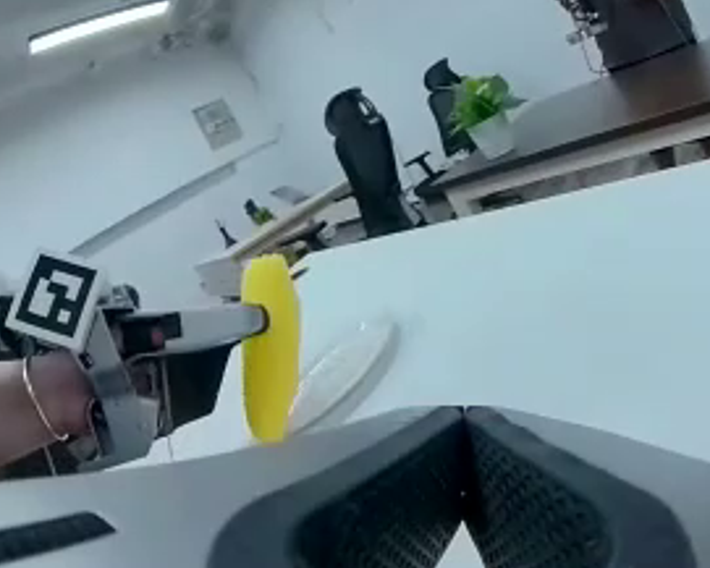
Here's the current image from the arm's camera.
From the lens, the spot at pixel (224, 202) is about 197.7 inches away.
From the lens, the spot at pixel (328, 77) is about 154.9 inches away.
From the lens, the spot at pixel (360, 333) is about 18.2 inches away.
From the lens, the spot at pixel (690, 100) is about 19.1 inches away.
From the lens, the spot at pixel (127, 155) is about 173.8 inches away.
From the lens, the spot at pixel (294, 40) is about 157.3 inches away.
